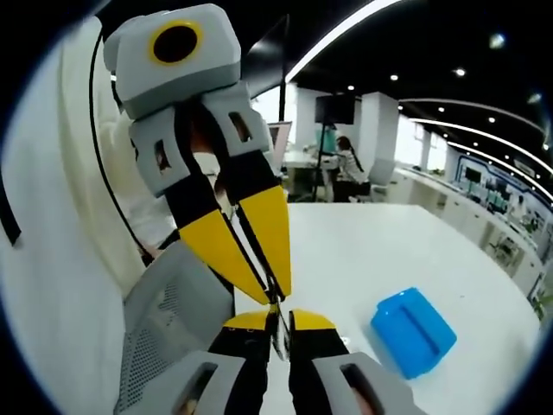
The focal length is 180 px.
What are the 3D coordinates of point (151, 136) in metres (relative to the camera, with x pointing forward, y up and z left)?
(0.074, 0.048, 0.069)

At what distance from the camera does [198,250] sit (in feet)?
0.285

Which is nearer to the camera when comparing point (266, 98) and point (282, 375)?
point (282, 375)

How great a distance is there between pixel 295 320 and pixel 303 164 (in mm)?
2207

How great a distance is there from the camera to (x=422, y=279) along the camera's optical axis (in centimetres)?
37.3

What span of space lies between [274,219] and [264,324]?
54mm

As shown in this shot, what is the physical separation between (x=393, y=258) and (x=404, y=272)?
6.8 cm

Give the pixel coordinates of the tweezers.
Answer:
(278, 339)

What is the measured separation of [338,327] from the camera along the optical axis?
0.278m

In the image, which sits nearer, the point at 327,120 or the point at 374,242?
the point at 374,242

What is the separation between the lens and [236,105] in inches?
3.32

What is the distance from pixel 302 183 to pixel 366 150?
7.730ft

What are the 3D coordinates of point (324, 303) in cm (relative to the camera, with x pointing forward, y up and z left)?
(32.9, -16.0, -9.2)

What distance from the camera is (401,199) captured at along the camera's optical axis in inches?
109.73

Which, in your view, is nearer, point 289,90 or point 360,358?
point 360,358

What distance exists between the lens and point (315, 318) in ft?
0.276

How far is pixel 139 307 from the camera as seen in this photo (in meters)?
0.153

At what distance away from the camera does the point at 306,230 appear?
1.944 feet
